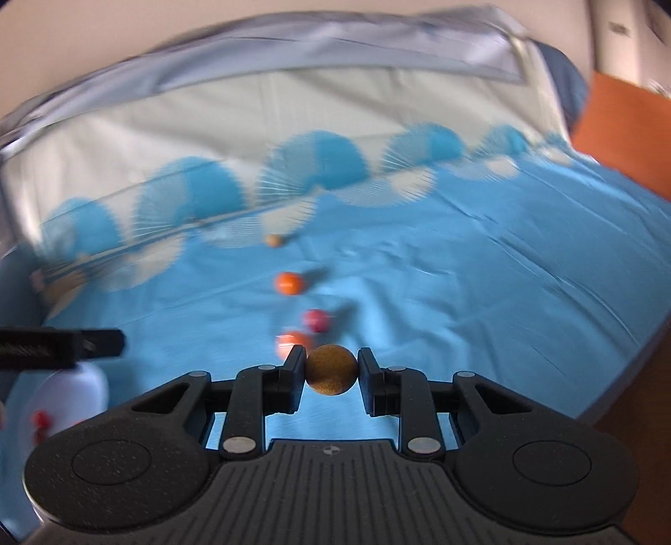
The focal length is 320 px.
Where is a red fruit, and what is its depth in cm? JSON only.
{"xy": [315, 318], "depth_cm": 39.0}
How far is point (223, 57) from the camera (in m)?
0.51
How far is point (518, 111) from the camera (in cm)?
76.0
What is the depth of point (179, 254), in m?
0.61
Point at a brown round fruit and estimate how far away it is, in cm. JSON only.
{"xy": [331, 367], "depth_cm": 12.6}
